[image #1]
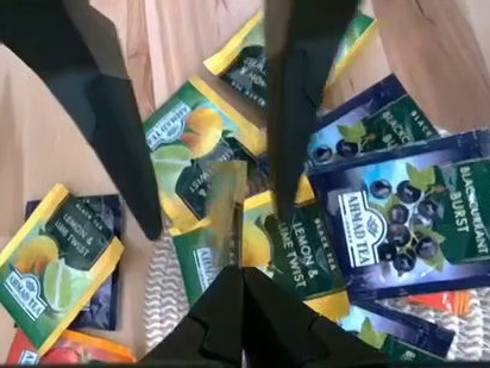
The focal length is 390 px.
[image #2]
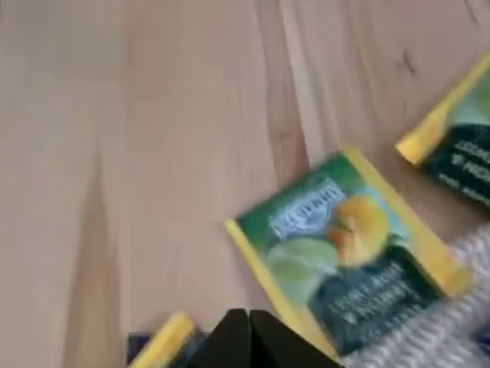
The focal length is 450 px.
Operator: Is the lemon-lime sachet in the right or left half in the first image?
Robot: Left.
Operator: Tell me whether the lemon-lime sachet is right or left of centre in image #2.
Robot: Right.
